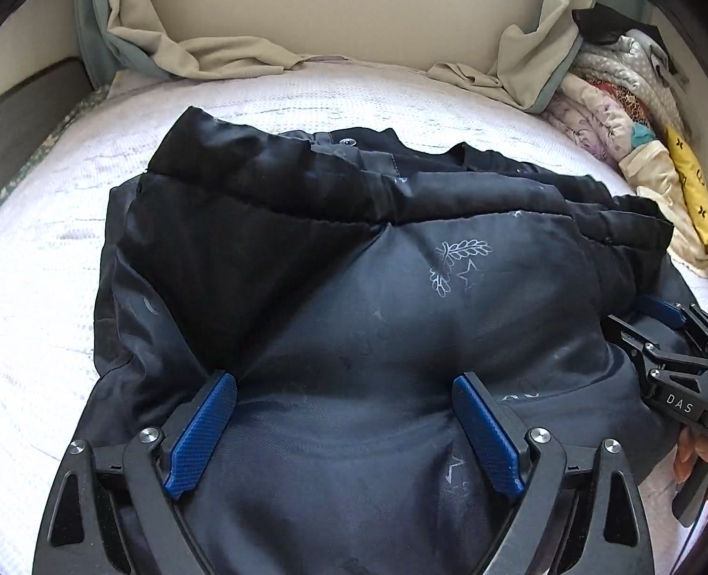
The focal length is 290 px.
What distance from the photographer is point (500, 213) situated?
0.143 metres

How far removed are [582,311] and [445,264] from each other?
3.39 inches

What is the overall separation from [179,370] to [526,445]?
121 mm

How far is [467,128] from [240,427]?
481 mm

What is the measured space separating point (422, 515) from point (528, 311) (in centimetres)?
10.0

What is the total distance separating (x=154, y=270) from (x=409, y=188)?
0.421 feet

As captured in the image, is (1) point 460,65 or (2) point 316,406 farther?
(1) point 460,65

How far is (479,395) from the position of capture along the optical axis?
0.300 ft

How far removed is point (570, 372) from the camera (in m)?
0.113

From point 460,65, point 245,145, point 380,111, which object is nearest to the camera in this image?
point 245,145

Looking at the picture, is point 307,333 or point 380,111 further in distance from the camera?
point 380,111

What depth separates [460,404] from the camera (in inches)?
3.99

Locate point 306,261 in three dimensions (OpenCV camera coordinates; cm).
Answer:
(-2.0, -1.1, 12.0)

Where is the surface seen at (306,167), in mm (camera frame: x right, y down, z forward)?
(-20, -53, 120)

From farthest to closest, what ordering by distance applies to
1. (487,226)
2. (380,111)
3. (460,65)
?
(460,65) > (380,111) > (487,226)

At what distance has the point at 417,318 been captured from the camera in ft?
0.379

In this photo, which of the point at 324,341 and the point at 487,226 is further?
the point at 487,226

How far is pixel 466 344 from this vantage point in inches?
4.51

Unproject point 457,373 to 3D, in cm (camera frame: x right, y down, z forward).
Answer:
(4.4, 3.6, 11.3)

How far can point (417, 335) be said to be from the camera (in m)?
0.113

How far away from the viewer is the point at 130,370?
0.086m

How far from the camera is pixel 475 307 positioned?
0.394 ft

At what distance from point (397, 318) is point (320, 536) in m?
0.087
